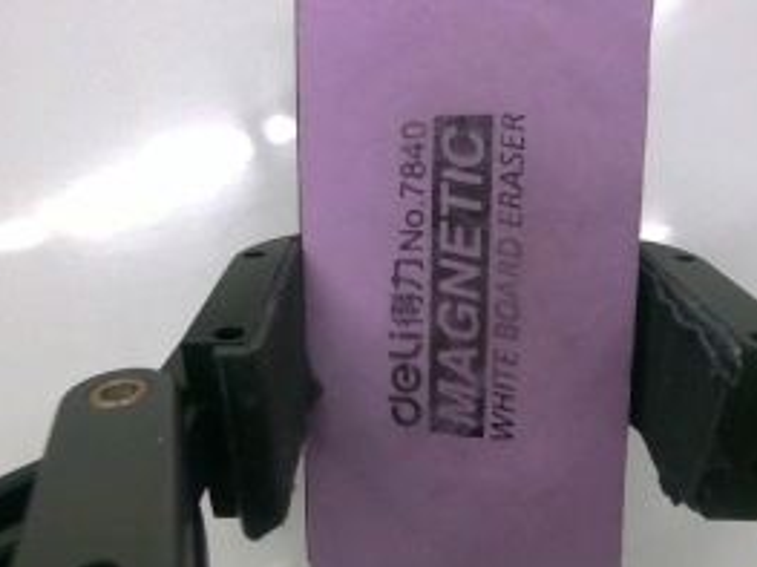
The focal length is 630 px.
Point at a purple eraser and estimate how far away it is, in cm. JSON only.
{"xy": [476, 99], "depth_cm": 9.8}
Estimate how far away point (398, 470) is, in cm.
10.9
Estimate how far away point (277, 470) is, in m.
0.087
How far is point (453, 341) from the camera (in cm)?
10.4
